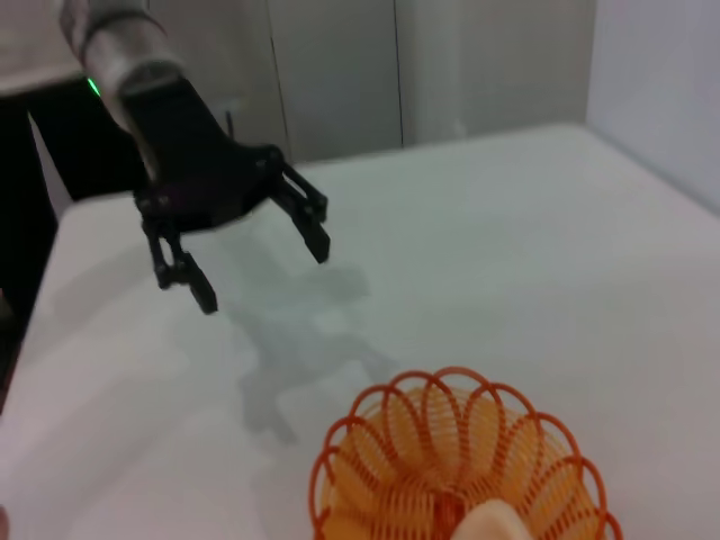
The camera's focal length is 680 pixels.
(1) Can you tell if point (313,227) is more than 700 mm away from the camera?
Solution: Nope.
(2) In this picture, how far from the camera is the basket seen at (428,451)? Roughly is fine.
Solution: 368 mm, roughly.
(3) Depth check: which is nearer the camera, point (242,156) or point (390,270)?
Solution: Point (242,156) is in front.
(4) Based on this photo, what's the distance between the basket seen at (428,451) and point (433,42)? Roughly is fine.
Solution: Best guess: 1034 mm.
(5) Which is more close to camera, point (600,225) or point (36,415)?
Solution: Point (36,415) is closer.
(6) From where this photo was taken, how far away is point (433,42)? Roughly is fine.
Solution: 1258 mm or so.
